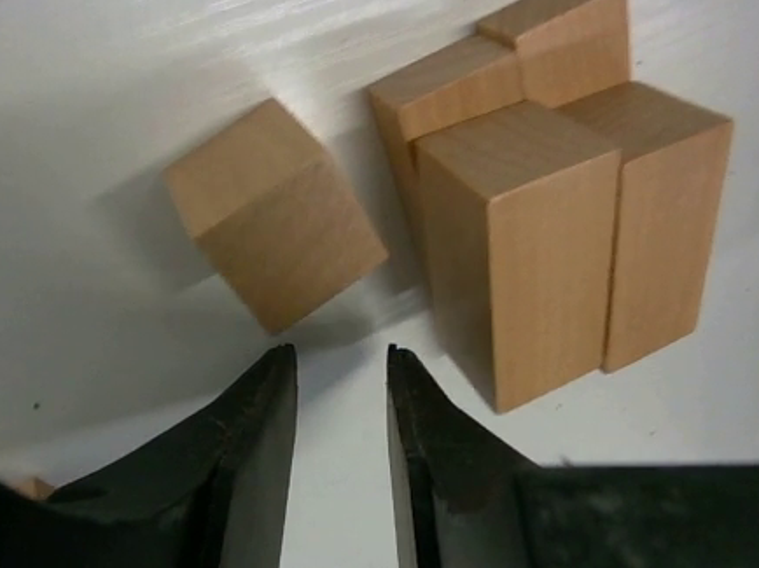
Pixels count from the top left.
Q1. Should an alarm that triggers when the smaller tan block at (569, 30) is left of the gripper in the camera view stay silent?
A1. yes

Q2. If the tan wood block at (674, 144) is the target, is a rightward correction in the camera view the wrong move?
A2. no

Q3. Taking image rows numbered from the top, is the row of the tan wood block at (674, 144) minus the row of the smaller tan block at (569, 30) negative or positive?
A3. positive

